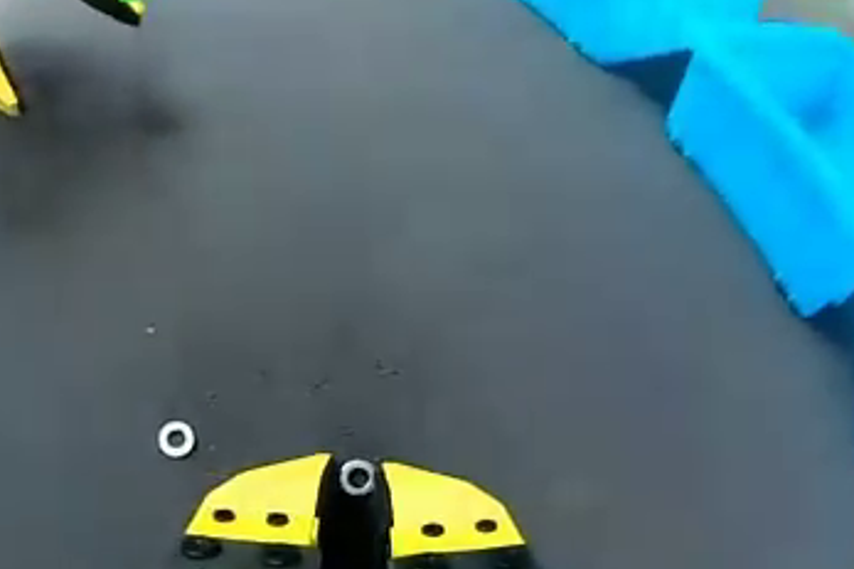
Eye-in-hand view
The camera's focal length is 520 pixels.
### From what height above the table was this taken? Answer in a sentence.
The camera is at 5.2 inches.

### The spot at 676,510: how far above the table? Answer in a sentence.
Its height is 0.0 inches.

